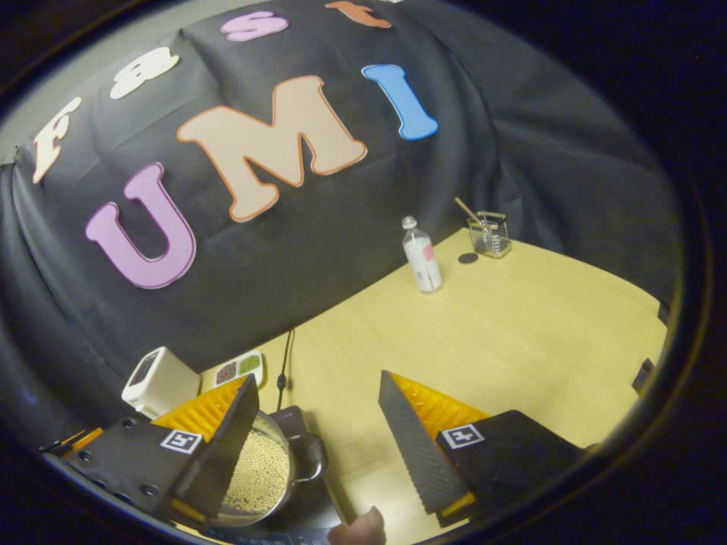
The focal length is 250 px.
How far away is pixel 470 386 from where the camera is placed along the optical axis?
0.301 metres

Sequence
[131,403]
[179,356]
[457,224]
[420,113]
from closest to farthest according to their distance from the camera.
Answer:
[131,403] → [179,356] → [420,113] → [457,224]

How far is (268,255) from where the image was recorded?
527 millimetres

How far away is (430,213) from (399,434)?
67.2 centimetres

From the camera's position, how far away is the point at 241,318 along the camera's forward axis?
54.6 centimetres

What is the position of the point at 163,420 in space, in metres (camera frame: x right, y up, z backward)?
(-0.081, -0.074, -0.057)

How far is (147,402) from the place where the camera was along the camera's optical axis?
0.274m

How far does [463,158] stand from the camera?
66.0cm

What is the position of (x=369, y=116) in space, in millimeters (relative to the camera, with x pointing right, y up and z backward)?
(37, 446, -500)

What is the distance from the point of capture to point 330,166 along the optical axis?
0.513 metres

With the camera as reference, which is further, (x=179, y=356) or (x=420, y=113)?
(x=420, y=113)

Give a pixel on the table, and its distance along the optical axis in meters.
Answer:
[513,317], 0.383 meters

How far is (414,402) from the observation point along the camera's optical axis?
4.12 inches

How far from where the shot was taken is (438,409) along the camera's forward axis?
3.78 inches

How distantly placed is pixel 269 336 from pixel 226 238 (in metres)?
0.318

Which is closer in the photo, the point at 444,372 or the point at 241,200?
the point at 444,372

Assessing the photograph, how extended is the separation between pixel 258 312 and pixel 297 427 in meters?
0.373

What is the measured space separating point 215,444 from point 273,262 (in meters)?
0.519
